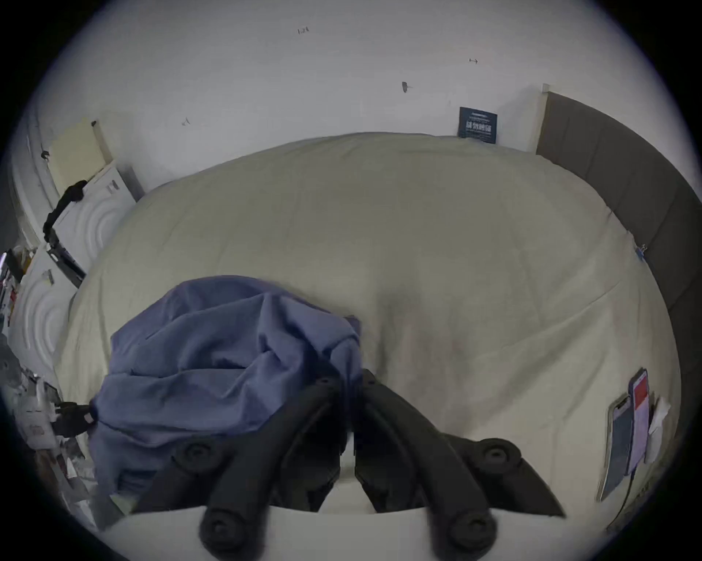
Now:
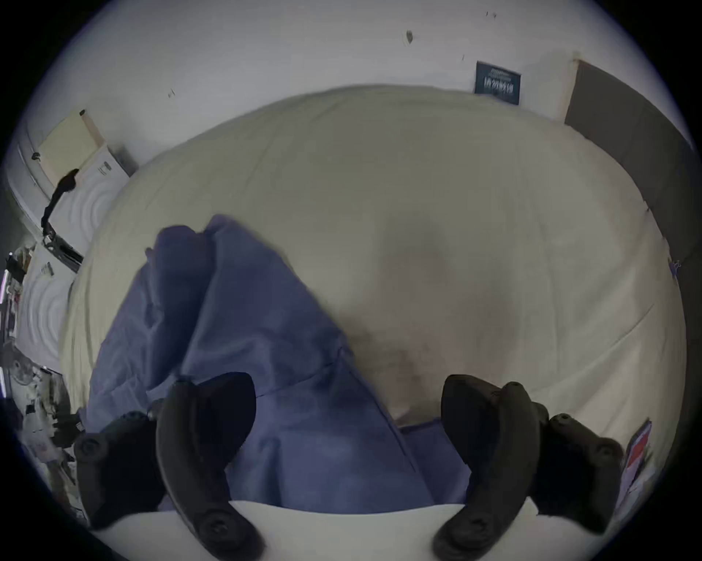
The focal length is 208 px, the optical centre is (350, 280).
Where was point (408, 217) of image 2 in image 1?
[434, 242]
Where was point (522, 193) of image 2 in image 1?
[500, 219]
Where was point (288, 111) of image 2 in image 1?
[325, 169]
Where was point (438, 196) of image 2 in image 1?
[448, 229]
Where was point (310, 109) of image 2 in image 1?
[343, 167]
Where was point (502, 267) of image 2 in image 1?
[490, 263]
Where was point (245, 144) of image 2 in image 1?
[302, 194]
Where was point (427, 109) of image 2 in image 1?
[430, 165]
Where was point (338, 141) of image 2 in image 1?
[377, 196]
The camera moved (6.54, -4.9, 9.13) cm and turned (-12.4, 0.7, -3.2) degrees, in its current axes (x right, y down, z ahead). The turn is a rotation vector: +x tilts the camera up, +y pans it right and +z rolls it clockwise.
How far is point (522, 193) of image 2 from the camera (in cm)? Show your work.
In image 1: (500, 219)
Lens distortion: too large to triangulate
Depth ≈ 15.2 cm
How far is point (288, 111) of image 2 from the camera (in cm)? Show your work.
In image 1: (325, 169)
Lens distortion: too large to triangulate
Depth ≈ 28.3 cm
